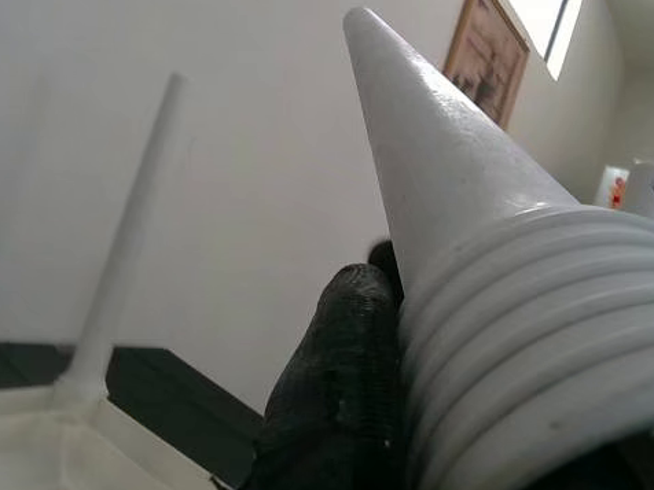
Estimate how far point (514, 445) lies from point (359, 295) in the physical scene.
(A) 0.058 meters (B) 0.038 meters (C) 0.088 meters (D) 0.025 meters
(D)
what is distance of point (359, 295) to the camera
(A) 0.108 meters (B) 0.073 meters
(B)
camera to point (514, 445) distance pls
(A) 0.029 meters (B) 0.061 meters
(B)
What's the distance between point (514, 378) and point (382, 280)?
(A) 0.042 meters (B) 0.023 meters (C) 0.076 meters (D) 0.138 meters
(B)
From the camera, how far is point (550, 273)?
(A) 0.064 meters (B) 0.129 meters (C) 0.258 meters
(A)
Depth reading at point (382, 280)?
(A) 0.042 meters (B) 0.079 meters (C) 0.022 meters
(B)
